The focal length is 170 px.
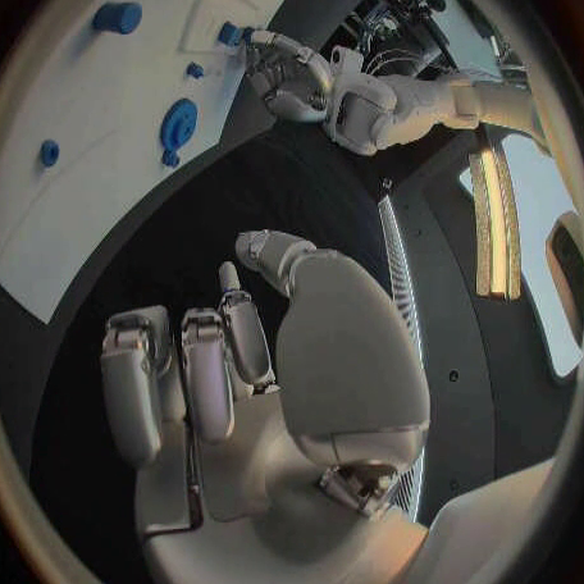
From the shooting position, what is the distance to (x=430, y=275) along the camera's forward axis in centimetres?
135.5

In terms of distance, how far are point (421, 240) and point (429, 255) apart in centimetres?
21.9

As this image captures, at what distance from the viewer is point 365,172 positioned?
2402 millimetres

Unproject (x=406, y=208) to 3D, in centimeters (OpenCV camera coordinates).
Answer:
(156.2, -90.3, 196.1)

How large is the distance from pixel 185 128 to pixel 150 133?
47mm

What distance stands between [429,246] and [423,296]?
48.6cm

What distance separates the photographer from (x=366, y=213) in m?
1.98

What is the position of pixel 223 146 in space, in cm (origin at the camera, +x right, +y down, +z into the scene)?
(-17.3, -30.3, 36.6)

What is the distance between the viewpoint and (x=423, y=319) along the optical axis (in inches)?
49.88

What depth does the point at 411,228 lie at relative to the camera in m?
1.77

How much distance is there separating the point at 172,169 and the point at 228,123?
0.18m

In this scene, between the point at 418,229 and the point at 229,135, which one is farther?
the point at 418,229

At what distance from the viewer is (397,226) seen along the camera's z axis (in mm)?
1988

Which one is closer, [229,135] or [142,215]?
[142,215]

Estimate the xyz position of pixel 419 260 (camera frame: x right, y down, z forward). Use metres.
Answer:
(1.337, -0.261, 1.530)

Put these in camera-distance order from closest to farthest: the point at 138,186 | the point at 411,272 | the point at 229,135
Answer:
the point at 138,186 < the point at 229,135 < the point at 411,272

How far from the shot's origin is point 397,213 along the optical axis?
208.2 centimetres

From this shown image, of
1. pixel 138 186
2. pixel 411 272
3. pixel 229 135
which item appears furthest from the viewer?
pixel 411 272

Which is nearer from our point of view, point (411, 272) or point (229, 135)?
point (229, 135)

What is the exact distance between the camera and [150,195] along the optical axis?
0.681ft

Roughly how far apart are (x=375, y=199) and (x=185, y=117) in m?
3.08

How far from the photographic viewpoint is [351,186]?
1.97 m

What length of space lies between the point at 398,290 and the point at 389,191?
62.56 inches
